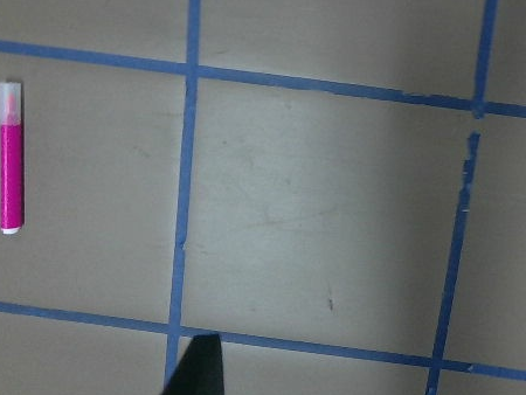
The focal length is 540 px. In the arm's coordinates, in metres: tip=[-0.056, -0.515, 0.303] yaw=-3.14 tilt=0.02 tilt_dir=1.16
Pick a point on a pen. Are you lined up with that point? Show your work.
Pen: at (9, 91)
Going straight down, the gripper lands at: (362, 168)
Error right in the picture: about -0.292 m
Error up in the picture: about 0.071 m
Picture right, in the arm's axes = (cos(yaw), sin(yaw)) = (cos(-3.14), sin(-3.14)) = (-1.000, -0.002)
Picture up, in the arm's axes = (-sin(yaw), cos(yaw)) = (0.002, -1.000)
Move = error right * picture right + error up * picture up = -0.292 * (-1.000, -0.002) + 0.071 * (0.002, -1.000) = (0.292, -0.070) m
New position = tip + move = (-0.056, -0.515) + (0.292, -0.070) = (0.236, -0.585) m
Length of the move = sqrt(0.292^2 + (-0.070)^2) = 0.300 m
Lined up (within 0.02 m)? 0.300 >= 0.02, so no
